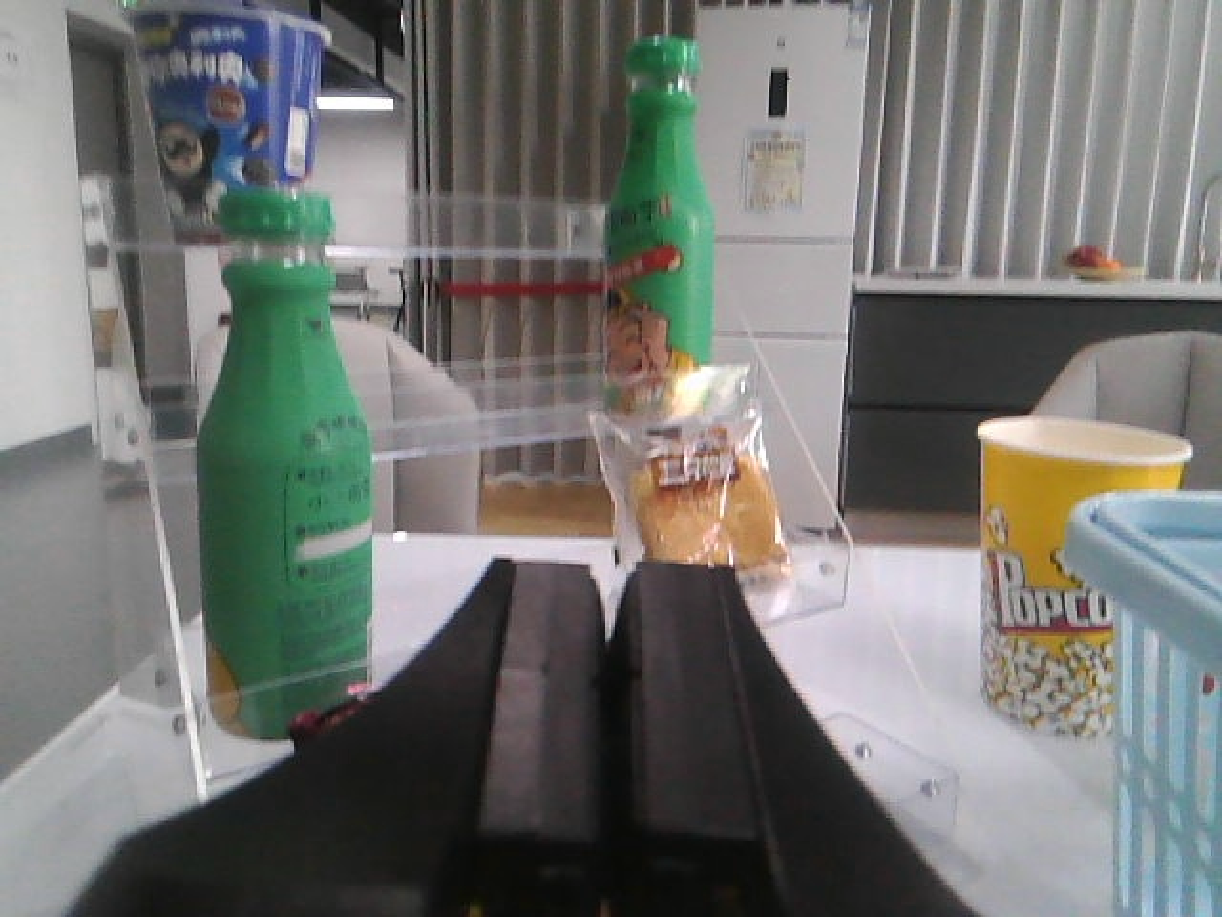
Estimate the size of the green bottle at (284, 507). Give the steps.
True span ≈ 20.2 cm
Edge pixels: (284, 193), (284, 736)
Span in pixels = 736 − 193 = 543 px
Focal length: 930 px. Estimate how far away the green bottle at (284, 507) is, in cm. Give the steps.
Distance from the camera = focal length × true span / span in pixels = 930 × 20.2 / 543 = 34.6 cm
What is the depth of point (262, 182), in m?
0.466
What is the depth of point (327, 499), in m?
0.358
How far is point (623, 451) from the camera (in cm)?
49.2
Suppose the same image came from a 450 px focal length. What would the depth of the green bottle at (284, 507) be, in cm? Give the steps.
Distance from the camera = focal length × true span / span in pixels = 450 × 20.2 / 543 = 16.7 cm
